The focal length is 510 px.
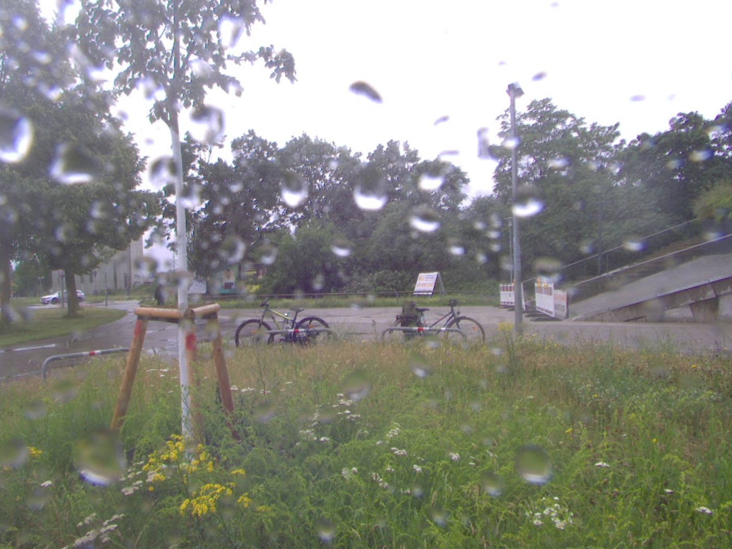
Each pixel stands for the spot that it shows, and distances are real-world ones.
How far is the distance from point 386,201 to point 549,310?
37.0 metres

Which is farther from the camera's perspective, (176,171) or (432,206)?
(432,206)

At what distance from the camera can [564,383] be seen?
15.9ft

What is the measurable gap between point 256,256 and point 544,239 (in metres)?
23.1

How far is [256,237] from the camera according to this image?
4886 cm

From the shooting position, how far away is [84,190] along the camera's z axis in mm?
15279

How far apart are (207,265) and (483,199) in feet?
83.2

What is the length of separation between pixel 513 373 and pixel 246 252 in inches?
1700

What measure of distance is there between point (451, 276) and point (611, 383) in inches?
1391

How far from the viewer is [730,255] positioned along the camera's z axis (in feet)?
47.2

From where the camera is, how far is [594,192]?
40.3 metres

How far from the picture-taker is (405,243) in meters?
42.2

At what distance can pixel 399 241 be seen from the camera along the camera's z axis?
138 ft

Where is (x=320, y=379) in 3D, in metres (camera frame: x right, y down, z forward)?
(-0.57, 1.24, 6.24)

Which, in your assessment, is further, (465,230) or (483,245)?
(483,245)

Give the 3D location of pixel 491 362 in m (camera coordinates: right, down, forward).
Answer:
(1.56, 1.07, 6.63)

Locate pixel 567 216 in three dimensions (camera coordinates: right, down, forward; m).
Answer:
(14.59, -4.02, 39.46)

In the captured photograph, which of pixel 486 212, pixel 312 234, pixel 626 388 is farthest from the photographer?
pixel 486 212

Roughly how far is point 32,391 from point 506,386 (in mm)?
5611

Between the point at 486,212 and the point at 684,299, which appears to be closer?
the point at 684,299

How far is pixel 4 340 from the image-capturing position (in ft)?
44.8

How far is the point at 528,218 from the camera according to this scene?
135 feet

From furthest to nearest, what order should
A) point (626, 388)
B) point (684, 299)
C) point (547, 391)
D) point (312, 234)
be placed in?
1. point (312, 234)
2. point (684, 299)
3. point (547, 391)
4. point (626, 388)
